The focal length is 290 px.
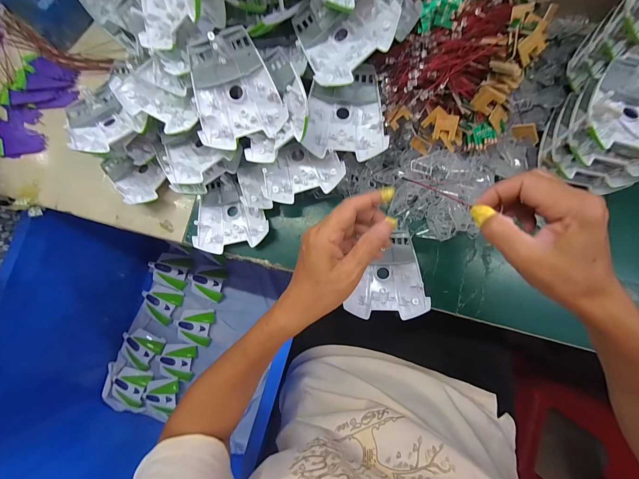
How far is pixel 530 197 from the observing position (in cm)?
22.3

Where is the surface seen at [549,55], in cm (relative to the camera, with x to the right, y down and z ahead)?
(30.0, -24.1, 39.3)

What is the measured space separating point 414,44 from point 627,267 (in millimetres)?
388

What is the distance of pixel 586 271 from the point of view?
20.7cm

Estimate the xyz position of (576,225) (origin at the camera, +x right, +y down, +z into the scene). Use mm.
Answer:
(176, -10, 205)

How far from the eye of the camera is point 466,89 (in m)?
0.327

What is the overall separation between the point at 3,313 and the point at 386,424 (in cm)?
62.7

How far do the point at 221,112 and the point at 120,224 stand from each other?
232 millimetres

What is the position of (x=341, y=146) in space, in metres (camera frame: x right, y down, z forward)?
(0.025, -0.110, 0.347)

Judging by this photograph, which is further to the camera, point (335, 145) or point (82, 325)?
point (82, 325)

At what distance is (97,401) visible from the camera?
0.711 metres

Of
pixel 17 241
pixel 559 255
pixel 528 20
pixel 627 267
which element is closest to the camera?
pixel 559 255

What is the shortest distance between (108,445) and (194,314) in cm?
35.8

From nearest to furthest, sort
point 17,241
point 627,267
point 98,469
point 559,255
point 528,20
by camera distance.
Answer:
1. point 559,255
2. point 528,20
3. point 627,267
4. point 17,241
5. point 98,469

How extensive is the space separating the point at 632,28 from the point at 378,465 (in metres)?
0.520

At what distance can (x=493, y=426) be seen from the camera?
1.324 feet

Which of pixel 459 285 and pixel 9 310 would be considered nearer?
pixel 459 285

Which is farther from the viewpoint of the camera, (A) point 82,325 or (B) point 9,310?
(A) point 82,325

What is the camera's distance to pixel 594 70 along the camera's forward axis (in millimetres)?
357

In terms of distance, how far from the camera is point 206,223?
1.310 ft

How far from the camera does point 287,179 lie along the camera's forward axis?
372 mm

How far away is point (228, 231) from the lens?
0.399 m

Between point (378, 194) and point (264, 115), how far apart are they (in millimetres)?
171
